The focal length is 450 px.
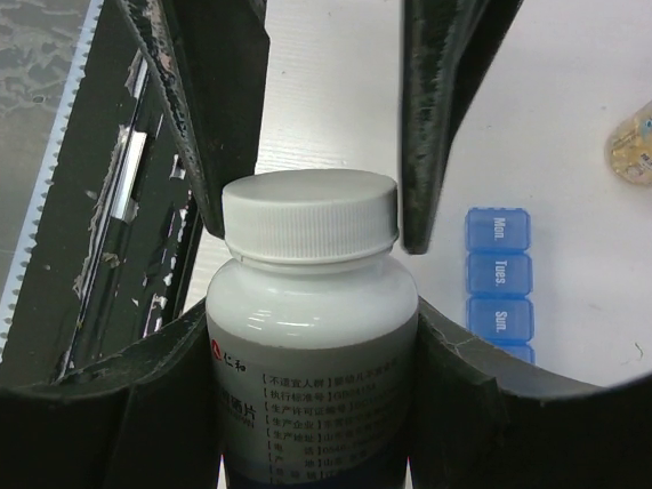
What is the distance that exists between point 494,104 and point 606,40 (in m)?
0.095

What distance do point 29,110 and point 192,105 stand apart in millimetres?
345

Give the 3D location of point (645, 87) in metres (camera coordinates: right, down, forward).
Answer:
(0.227, -0.112, 0.315)

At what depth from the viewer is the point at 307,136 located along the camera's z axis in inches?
13.06

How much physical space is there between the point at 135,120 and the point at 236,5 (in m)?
0.270

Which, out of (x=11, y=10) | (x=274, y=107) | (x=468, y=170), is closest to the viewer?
(x=468, y=170)

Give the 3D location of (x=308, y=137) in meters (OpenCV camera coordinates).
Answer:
(-0.013, -0.080, 0.332)

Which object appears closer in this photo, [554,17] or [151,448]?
[151,448]

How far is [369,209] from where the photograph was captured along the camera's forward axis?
0.279ft

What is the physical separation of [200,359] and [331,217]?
45 mm

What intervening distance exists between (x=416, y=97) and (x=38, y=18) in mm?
419

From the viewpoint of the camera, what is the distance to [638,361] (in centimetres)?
28.7

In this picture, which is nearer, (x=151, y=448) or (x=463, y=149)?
(x=151, y=448)

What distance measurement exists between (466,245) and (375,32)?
7.04 inches

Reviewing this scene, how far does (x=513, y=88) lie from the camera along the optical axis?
32.4cm

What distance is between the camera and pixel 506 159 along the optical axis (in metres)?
0.316

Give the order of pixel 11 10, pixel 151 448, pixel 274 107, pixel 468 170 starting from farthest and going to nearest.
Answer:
pixel 11 10 → pixel 274 107 → pixel 468 170 → pixel 151 448

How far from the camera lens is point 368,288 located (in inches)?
3.45

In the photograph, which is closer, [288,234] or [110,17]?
[288,234]

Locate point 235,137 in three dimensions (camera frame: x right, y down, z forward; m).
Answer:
(-0.022, -0.026, 0.109)

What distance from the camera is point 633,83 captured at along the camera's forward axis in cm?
31.7

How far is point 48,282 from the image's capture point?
325 mm

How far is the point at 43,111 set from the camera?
1.149 feet
